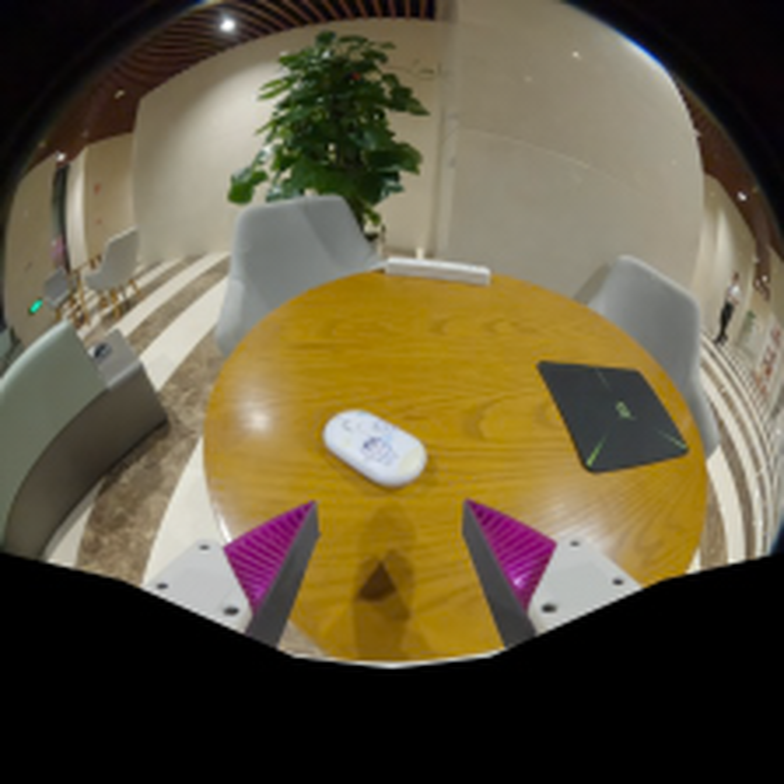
| object width the white mouse at <372, 446> | 2.1 inches. |
| larger camera distance the tall potted plant at <334, 145> or the white mouse at <372, 446> | The tall potted plant. |
